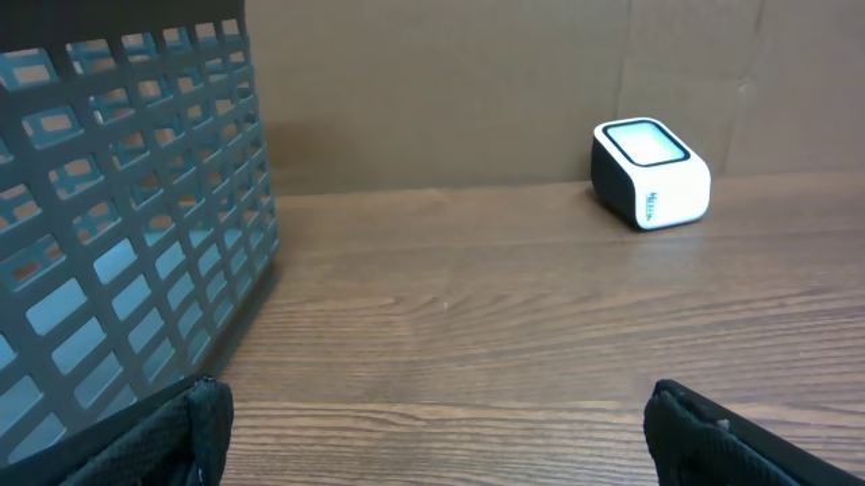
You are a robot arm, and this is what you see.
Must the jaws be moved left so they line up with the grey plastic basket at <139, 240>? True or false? True
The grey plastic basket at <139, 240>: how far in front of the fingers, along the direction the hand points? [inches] Approximately 5.5 in
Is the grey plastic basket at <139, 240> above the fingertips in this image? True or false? True
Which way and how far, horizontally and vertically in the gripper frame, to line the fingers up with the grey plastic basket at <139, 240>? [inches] Left: 6.2 in, down: 1.2 in
